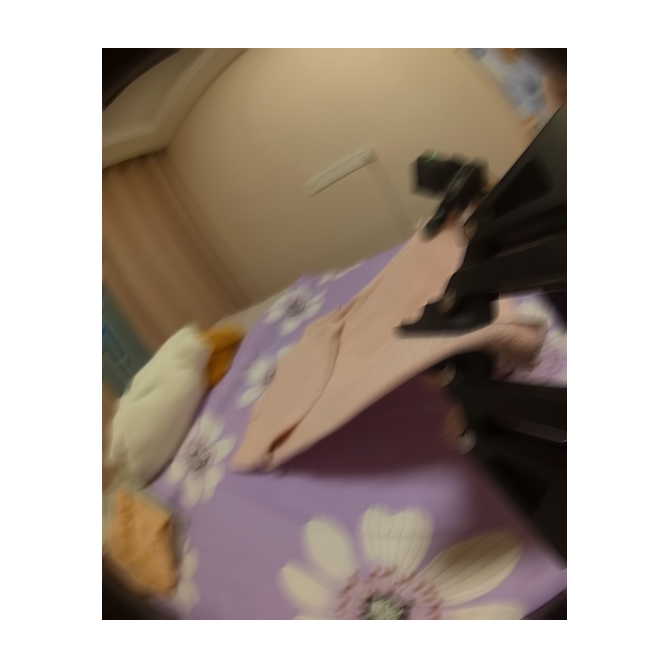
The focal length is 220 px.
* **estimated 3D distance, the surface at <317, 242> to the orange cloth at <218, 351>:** 93 centimeters.
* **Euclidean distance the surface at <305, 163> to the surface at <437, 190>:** 101 centimeters.
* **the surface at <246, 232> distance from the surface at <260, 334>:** 106 centimeters.
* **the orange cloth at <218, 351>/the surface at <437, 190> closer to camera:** The surface at <437, 190>.
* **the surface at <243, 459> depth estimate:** 31 centimeters.
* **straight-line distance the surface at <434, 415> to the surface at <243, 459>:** 32 centimeters.
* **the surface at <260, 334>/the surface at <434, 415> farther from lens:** The surface at <260, 334>.
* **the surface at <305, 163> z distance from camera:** 94 centimeters.
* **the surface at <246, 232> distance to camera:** 131 centimeters.
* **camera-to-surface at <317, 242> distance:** 125 centimeters.
